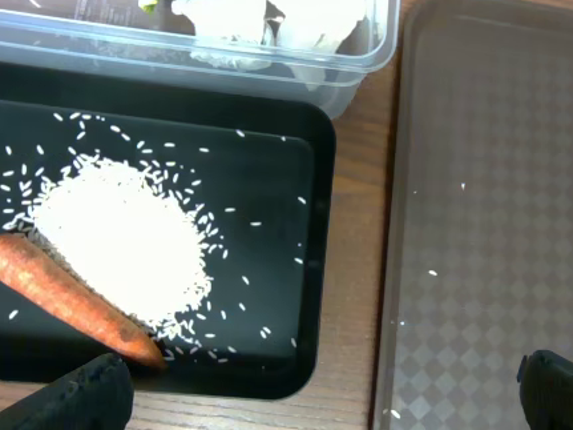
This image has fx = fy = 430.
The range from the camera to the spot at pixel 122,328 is 277 mm.
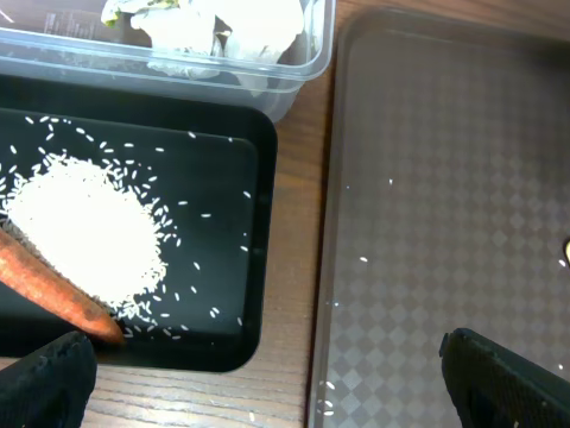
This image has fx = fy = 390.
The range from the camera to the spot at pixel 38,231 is 278 mm.
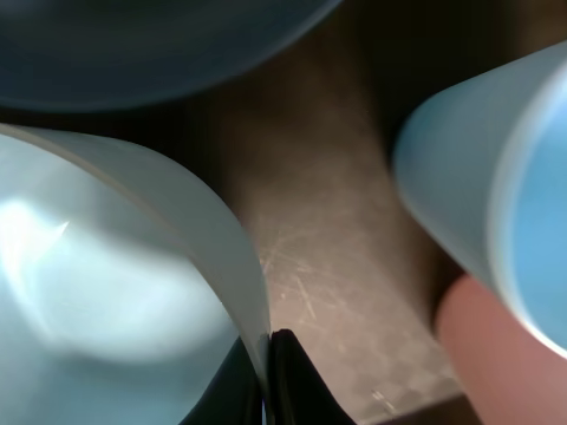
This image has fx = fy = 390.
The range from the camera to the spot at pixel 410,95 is 149 mm.
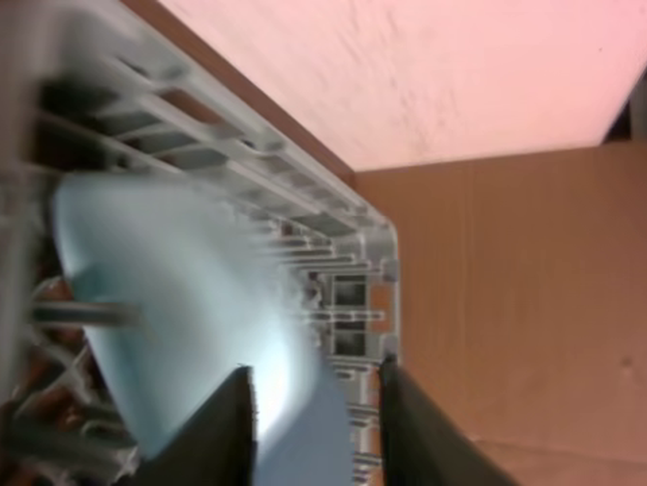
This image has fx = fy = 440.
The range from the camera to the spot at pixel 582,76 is 444 mm.
